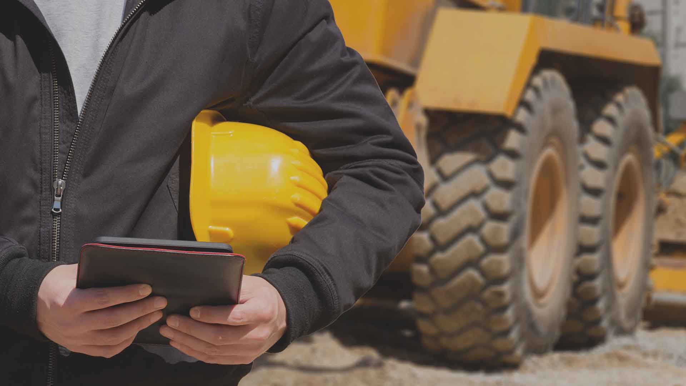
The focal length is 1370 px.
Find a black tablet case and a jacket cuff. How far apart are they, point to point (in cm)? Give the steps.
Black tablet case: pixel (164, 277), depth ~ 149.8 cm
Jacket cuff: pixel (295, 303), depth ~ 156.8 cm
Gap in the image plane ~ 14.5 cm
Depth gap = 156.8 - 149.8 = 7.0 cm
Distance = sqrt(gap in the image plane**2 + depth gap**2) = sqrt(14.5**2 + 7.0**2) = 16.1 cm
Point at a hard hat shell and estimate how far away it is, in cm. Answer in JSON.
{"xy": [249, 187], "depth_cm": 167.1}
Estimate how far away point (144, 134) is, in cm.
163.0
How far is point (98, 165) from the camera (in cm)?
161.9
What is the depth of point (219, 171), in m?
1.669
